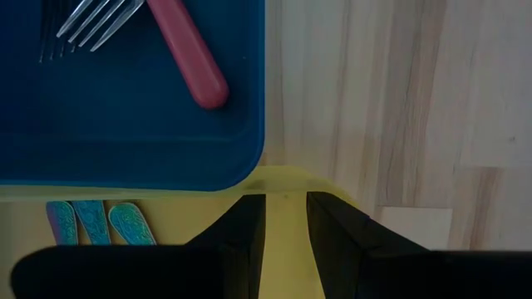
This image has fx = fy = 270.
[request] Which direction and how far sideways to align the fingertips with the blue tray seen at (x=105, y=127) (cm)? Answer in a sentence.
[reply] The left/right gap between the gripper fingers and the blue tray seen at (x=105, y=127) measures 10.1 centimetres left.
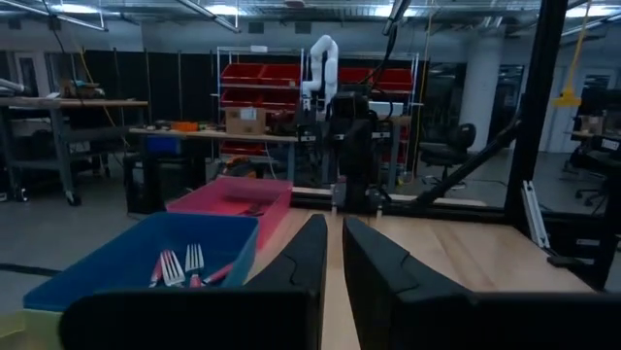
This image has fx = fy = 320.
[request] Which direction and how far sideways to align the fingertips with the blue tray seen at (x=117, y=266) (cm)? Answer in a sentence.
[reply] The left/right gap between the gripper fingers and the blue tray seen at (x=117, y=266) measures 28.0 centimetres left.
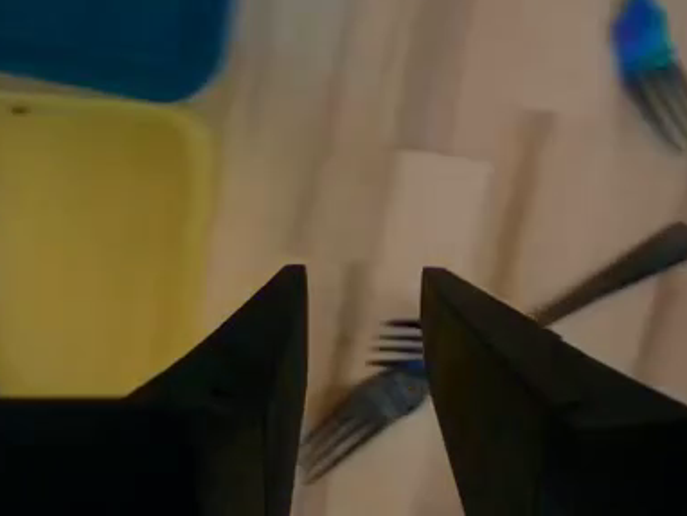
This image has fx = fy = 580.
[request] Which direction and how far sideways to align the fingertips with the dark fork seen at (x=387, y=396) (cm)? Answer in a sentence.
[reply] The left/right gap between the gripper fingers and the dark fork seen at (x=387, y=396) measures 1.7 centimetres right.
